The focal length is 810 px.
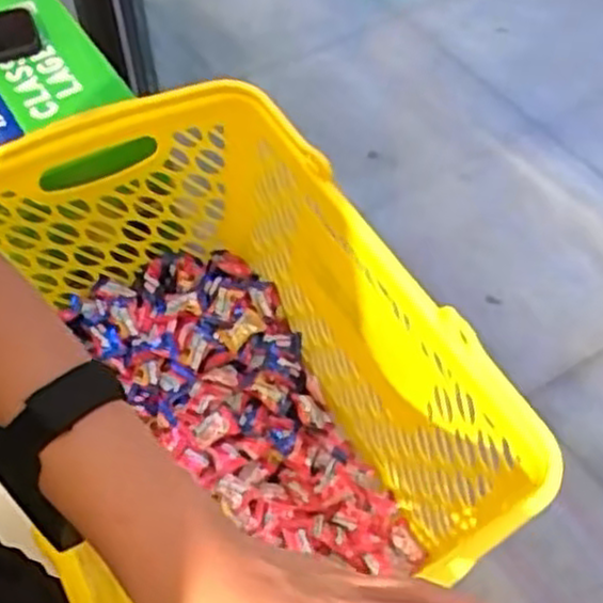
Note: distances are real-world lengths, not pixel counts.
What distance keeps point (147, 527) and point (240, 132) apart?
472 mm

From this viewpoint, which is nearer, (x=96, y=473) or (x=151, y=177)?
(x=96, y=473)

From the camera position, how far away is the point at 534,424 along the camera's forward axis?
52.4 cm

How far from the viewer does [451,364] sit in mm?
577

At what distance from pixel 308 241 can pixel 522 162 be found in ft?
4.63

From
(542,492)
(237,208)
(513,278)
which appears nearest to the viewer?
(542,492)

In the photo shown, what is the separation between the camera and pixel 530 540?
1355 millimetres

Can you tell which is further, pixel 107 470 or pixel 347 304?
pixel 347 304

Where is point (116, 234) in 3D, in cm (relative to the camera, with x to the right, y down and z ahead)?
(-17.8, -6.5, 77.4)

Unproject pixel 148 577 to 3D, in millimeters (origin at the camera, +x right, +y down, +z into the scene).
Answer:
(-66, 119, 343)

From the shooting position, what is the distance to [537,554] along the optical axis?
1337mm

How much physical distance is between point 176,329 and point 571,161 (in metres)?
1.50

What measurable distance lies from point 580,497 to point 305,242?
96.6 centimetres

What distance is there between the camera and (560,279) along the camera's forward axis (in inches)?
71.22

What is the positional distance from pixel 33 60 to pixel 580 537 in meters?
1.15

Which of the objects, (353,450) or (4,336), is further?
(353,450)

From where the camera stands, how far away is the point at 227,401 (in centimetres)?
75.8

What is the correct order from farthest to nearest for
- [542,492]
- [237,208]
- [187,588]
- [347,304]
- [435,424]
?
1. [237,208]
2. [347,304]
3. [435,424]
4. [542,492]
5. [187,588]

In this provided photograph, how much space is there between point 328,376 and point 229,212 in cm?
19.1

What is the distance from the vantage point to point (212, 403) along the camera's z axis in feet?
2.46

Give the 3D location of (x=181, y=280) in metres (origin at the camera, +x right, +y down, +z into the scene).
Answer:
(-0.119, -0.021, 0.801)

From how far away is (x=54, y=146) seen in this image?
0.68 m

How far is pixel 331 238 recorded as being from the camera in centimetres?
67.8
